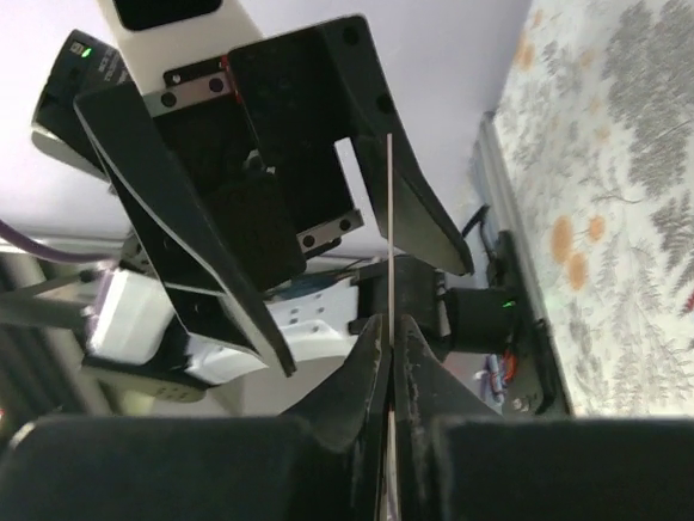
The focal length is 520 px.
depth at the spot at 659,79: 287 millimeters
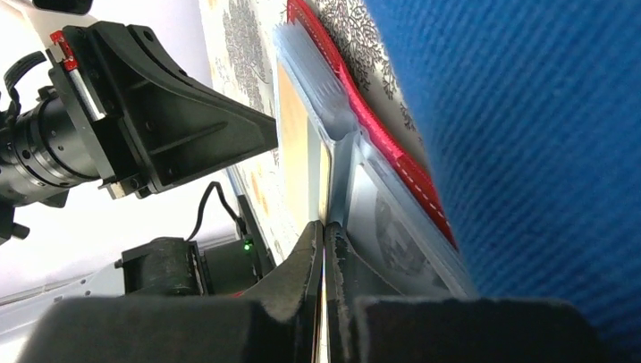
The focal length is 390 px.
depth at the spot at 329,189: 128 millimeters
